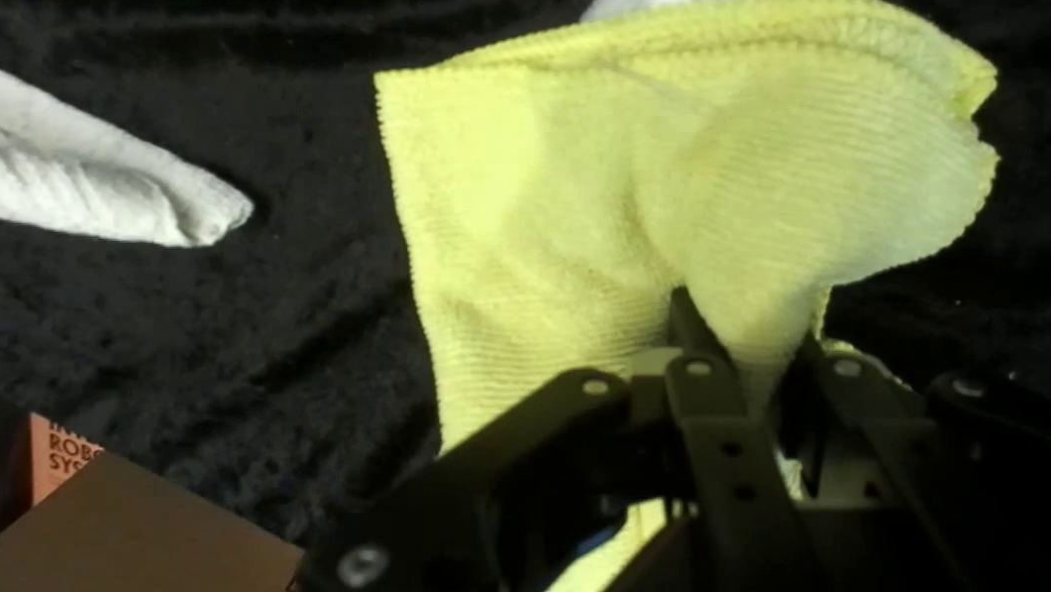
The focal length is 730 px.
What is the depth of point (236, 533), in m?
0.66
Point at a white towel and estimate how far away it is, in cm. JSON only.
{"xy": [62, 174], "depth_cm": 18.8}
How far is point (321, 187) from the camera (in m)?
0.20
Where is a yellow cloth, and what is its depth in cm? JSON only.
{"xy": [727, 149], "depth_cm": 14.3}
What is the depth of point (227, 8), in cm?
18.2
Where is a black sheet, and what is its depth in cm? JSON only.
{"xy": [225, 357], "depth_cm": 22.5}
